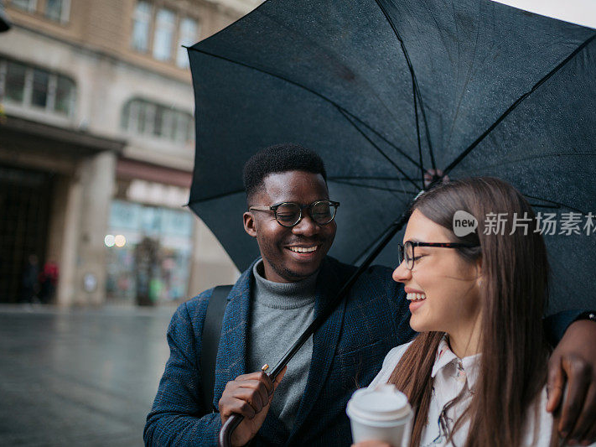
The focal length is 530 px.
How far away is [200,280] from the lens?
20.6m

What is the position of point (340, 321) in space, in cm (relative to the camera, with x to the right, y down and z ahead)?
(16, 36, 196)

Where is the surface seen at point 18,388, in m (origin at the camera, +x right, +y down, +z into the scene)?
(-3.38, 1.99, 6.49)

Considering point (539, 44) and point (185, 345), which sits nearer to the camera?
point (539, 44)

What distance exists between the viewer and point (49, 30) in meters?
17.0

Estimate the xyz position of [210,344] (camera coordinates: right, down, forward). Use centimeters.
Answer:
(-33, 46, 202)

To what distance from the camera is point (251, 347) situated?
1.98 meters

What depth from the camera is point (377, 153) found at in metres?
2.40

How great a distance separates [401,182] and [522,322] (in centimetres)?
114

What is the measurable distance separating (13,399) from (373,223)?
531cm

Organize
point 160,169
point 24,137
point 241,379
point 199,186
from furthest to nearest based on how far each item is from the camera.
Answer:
point 160,169, point 24,137, point 199,186, point 241,379

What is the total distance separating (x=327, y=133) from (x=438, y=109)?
0.57m

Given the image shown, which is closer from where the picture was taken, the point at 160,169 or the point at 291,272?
the point at 291,272

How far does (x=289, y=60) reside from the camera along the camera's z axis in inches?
88.3

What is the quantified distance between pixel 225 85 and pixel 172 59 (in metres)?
18.2

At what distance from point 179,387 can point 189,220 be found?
1891 centimetres

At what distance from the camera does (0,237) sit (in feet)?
56.5

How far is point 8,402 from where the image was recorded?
5884mm

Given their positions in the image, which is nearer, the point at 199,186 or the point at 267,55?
the point at 267,55

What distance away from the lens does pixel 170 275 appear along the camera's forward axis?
66.0ft

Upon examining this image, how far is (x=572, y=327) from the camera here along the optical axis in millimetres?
1293

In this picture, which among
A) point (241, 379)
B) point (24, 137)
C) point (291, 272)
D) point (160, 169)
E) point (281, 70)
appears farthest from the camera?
point (160, 169)

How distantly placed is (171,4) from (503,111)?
18753 millimetres
